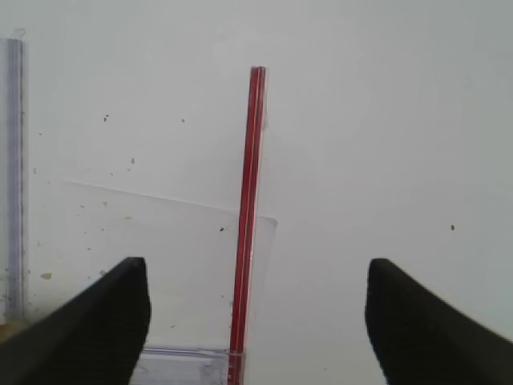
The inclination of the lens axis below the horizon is 80 deg.
